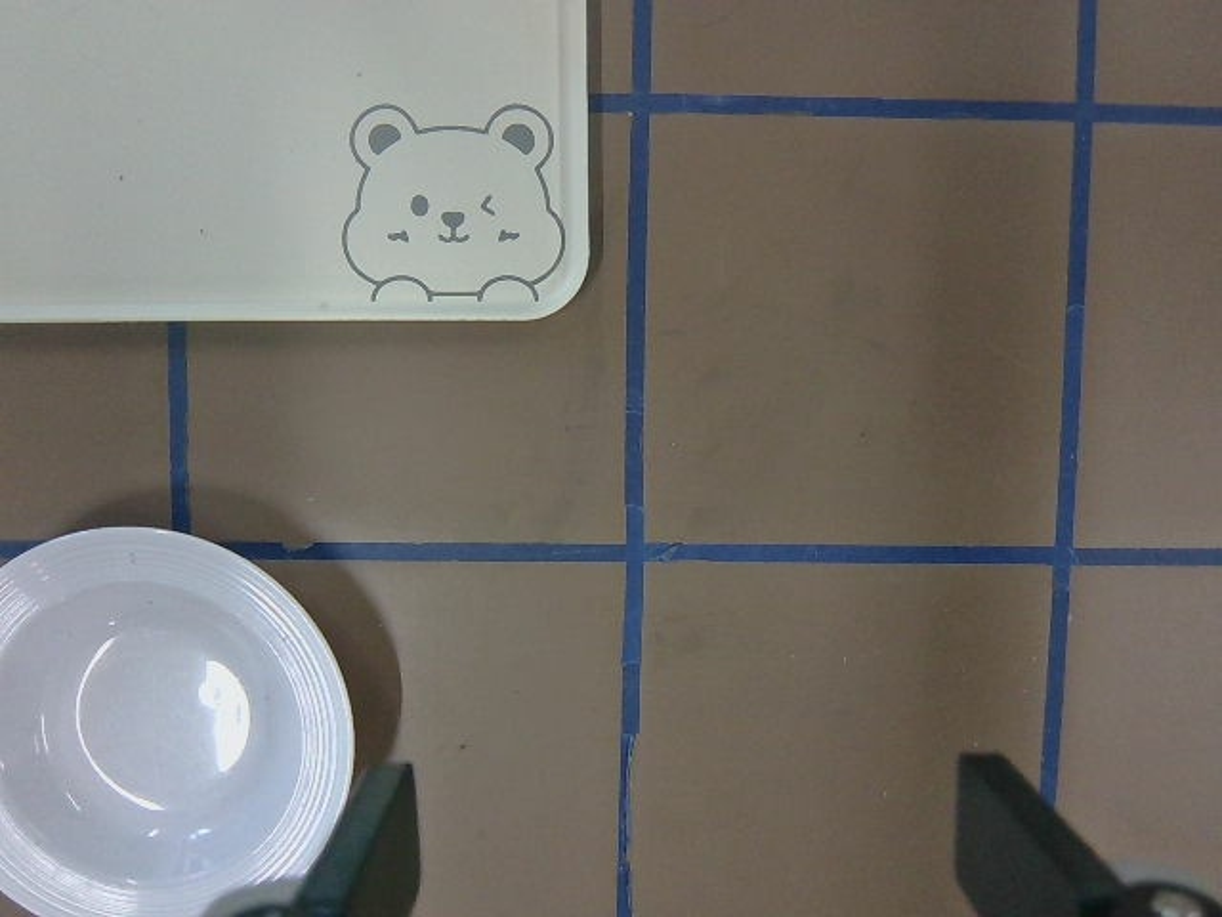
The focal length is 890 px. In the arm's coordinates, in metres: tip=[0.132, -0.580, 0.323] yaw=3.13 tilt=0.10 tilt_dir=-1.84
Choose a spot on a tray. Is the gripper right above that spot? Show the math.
Tray: pixel (256, 161)
Going straight down, the gripper lands at: (625, 552)
Offset right in the image ≈ -0.188 m
Offset up in the image ≈ 0.211 m
Image right, in the arm's axes = (cos(yaw), sin(yaw)) = (cos(3.13), sin(3.13)) = (-1.000, 0.012)
Image up, in the arm's axes = (-sin(yaw), cos(yaw)) = (-0.012, -1.000)
Move = offset right * image right + offset up * image up = -0.188 * (-1.000, 0.012) + 0.211 * (-0.012, -1.000) = (0.185, -0.213) m
Target = tip + move = (0.132, -0.580) + (0.185, -0.213) = (0.317, -0.793) m
Distance to move = sqrt(0.185^2 + (-0.213)^2) = 0.282 m
Lined up (within 0.02 m)? 0.282 >= 0.02, so no
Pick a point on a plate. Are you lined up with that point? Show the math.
Plate: pixel (176, 717)
Going straight down, the gripper lands at: (625, 552)
Offset right in the image ≈ -0.246 m
Offset up in the image ≈ -0.084 m
Image right, in the arm's axes = (cos(yaw), sin(yaw)) = (cos(3.13), sin(3.13)) = (-1.000, 0.012)
Image up, in the arm's axes = (-sin(yaw), cos(yaw)) = (-0.012, -1.000)
Move = offset right * image right + offset up * image up = -0.246 * (-1.000, 0.012) + (-0.084) * (-0.012, -1.000) = (0.247, 0.081) m
Target = tip + move = (0.132, -0.580) + (0.247, 0.081) = (0.379, -0.499) m
Distance to move = sqrt(0.247^2 + 0.081^2) = 0.260 m
Lined up (within 0.02 m)? 0.260 >= 0.02, so no
